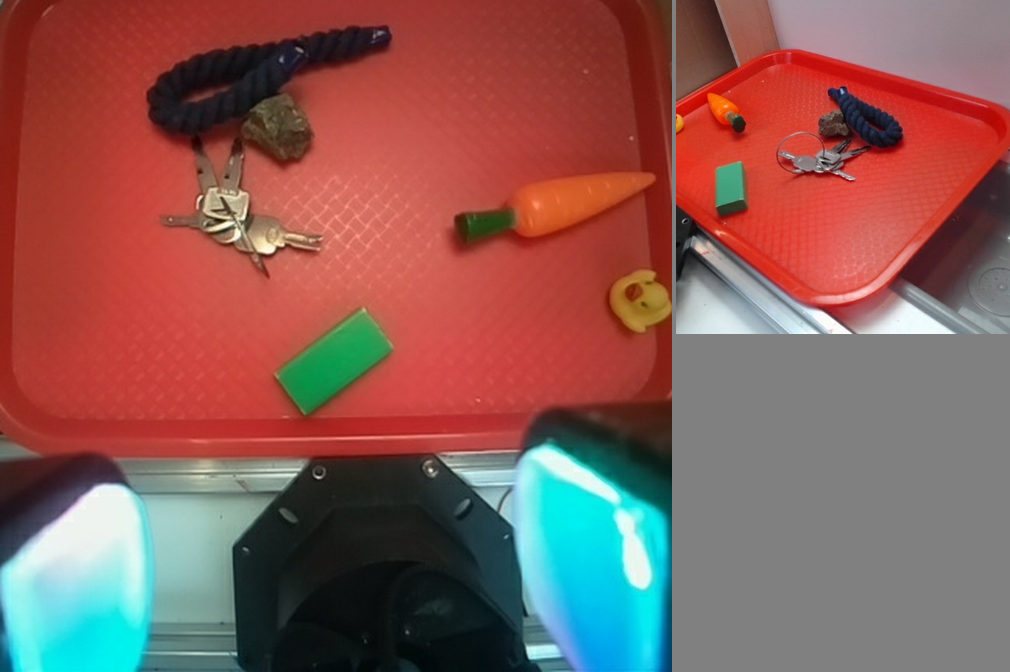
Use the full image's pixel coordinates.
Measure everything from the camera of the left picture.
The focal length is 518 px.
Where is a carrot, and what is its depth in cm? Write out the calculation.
Pixel: (558, 205)
Edge pixels: (549, 181), (562, 231)
Size in pixels = sqrt((562 - 549)^2 + (231 - 181)^2) = 52 px
Real size: about 2.9 cm
Depth = focal length * real size / size in pixels = 518 * 2.9 / 52 = 28.9 cm
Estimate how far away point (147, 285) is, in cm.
28.8
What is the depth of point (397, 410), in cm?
29.0
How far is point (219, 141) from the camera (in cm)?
29.4
